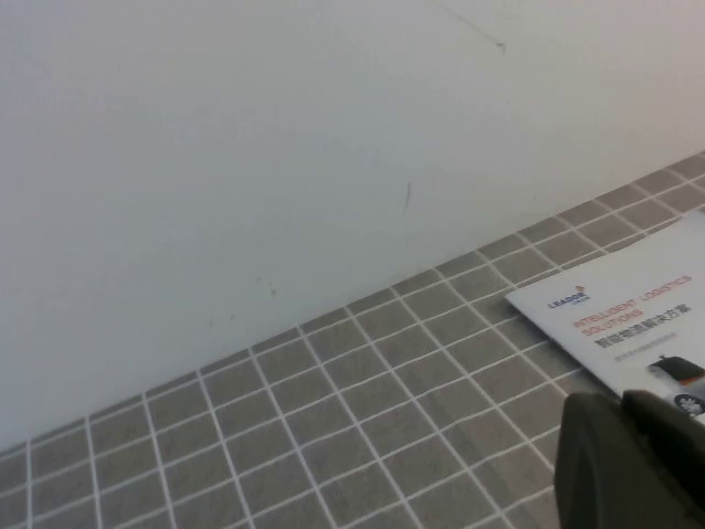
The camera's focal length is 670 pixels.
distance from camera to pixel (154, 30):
0.448 meters
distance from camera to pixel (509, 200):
0.675 meters
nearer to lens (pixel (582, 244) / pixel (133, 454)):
Pixel (133, 454)
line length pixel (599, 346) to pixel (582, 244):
0.155 meters
